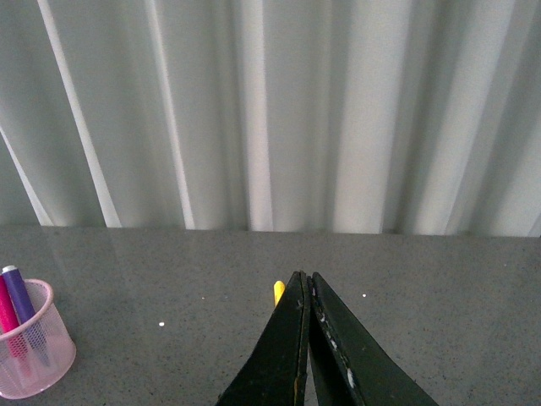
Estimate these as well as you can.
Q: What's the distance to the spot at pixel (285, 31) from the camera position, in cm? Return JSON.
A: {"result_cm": 47.4}
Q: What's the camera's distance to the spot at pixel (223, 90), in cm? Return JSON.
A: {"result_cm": 56.6}
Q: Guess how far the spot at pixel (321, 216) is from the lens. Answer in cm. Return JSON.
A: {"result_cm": 68.9}
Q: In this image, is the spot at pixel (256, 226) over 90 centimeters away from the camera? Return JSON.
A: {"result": false}
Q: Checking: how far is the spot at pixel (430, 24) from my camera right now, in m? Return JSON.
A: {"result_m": 0.492}
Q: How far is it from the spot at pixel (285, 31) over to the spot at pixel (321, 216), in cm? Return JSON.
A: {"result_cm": 35.4}
